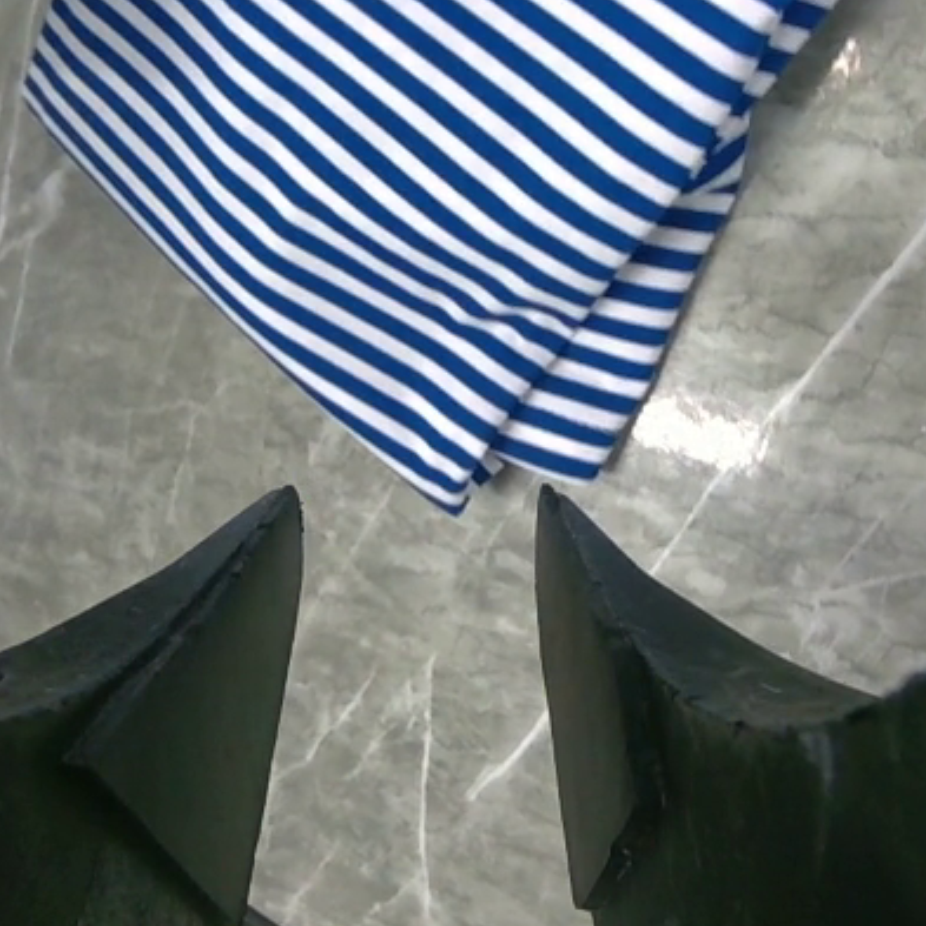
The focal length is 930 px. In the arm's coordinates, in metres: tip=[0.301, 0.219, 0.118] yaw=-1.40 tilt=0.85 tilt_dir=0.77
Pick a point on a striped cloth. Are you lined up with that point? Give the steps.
Striped cloth: at (425, 88)
Spot straight below the gripper: (657, 396)
Gap right in the picture ~ -0.050 m
Gap up in the picture ~ 0.076 m
Picture right, in the arm's axes = (cos(yaw), sin(yaw)) = (cos(-1.40), sin(-1.40)) = (0.170, -0.985)
Picture up, in the arm's axes = (-sin(yaw), cos(yaw)) = (0.985, 0.170)
Move = gap right * picture right + gap up * picture up = -0.050 * (0.170, -0.985) + 0.076 * (0.985, 0.170) = (0.066, 0.062) m
Target = tip + move = (0.301, 0.219) + (0.066, 0.062) = (0.367, 0.281) m
Length of the move = sqrt(0.066**2 + 0.062**2) = 0.091 m
Lined up (within 0.02 m)? 0.091 >= 0.02, so no
